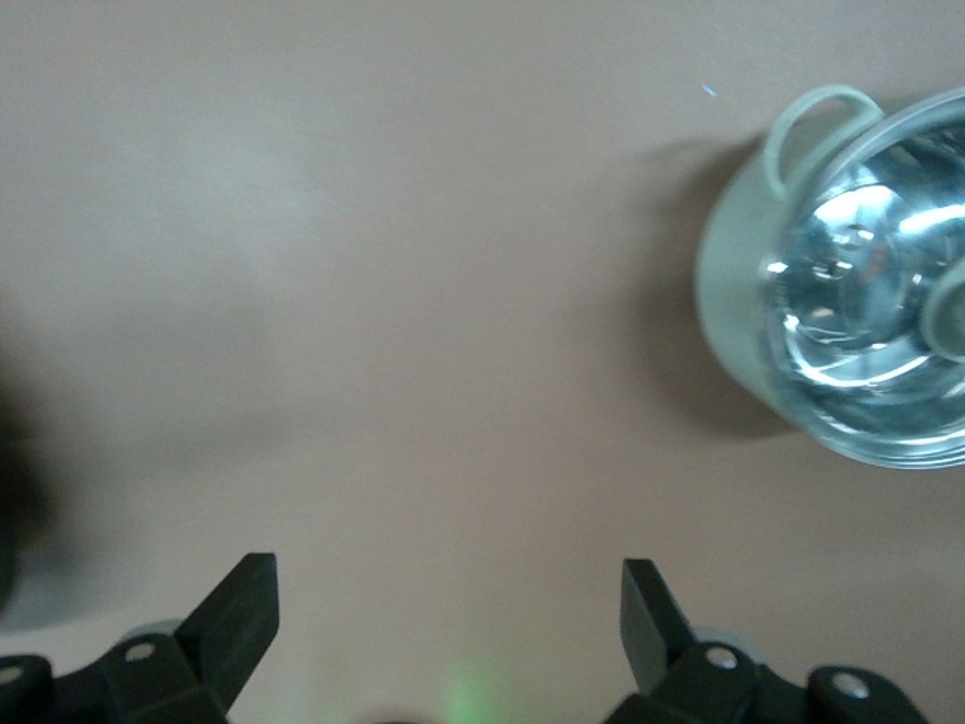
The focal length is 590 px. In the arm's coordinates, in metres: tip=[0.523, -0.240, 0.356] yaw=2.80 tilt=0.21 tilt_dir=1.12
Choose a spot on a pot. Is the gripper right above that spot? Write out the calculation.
Pot: at (876, 272)
Where the gripper would land: (484, 318)
Offset right in the image ≈ 0.302 m
Offset up in the image ≈ 0.045 m
Image right, in the arm's axes = (cos(yaw), sin(yaw)) = (cos(2.80), sin(2.80)) = (-0.942, 0.335)
Image up, in the arm's axes = (-sin(yaw), cos(yaw)) = (-0.335, -0.942)
Move = offset right * image right + offset up * image up = 0.302 * (-0.942, 0.335) + 0.045 * (-0.335, -0.942) = (-0.300, 0.059) m
New position = tip + move = (0.523, -0.240) + (-0.300, 0.059) = (0.223, -0.181) m
Distance to move = sqrt((-0.300)^2 + 0.059^2) = 0.306 m
Lined up (within 0.02 m)? 0.306 >= 0.02, so no
